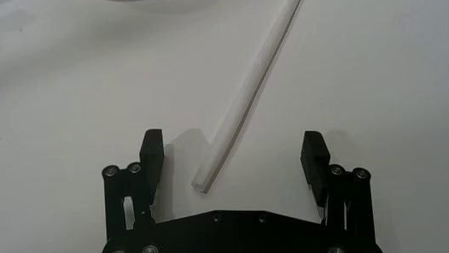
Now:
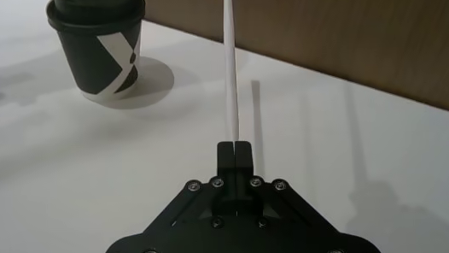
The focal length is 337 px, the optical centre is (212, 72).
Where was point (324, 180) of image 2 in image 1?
[406, 80]
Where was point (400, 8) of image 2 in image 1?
out of view
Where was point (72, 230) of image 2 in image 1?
[75, 159]
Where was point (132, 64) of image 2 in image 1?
out of view
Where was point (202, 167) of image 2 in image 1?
[241, 70]
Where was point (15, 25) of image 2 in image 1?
out of view
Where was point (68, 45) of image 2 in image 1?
out of view
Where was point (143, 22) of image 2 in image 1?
out of view
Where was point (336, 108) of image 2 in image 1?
out of view
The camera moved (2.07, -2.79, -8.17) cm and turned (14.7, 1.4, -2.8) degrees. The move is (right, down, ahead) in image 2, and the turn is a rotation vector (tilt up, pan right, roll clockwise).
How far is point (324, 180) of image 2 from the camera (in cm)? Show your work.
Match in image 1: (406, 80)
Lens distortion: small
Without the rotation = (406, 80) rotated by (-14.7, -1.4, 2.8) degrees = (401, 178)
Shift in x = 401 − 324 = 77 px
Pixels from centre = 401 − 212 = 189 px
Depth = (focal length × move right − pixels from centre × move ahead) ÷ shift = (337 × 2.07 − 189 × (-8.17)) ÷ 77 = (697.59 − (-1544.13)) ÷ 77 = 2241.72 ÷ 77 = 29.1 cm
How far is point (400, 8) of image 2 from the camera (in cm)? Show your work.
Match in image 1: out of view, so can't triangulate
Depth by eye ≈ 34.2 cm
